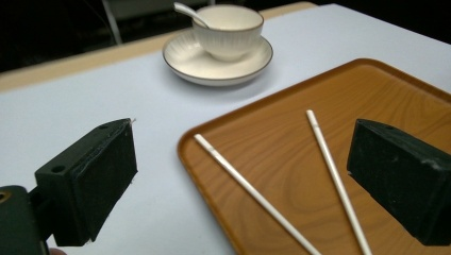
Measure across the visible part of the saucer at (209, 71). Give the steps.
Physical size: about 16.7 cm
Edge pixels: (162, 54), (266, 64)
Size in pixels = sqrt((266 - 162)^2 + (64 - 54)^2) = 104 px
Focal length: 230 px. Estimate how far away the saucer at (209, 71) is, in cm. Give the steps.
Depth = focal length * physical size / size in pixels = 230 * 16.7 / 104 = 36.9 cm
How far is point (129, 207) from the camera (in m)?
0.22
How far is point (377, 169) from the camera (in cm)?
7.8
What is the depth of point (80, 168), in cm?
6.2
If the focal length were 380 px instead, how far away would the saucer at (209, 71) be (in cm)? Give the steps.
Depth = focal length * physical size / size in pixels = 380 * 16.7 / 104 = 61.0 cm
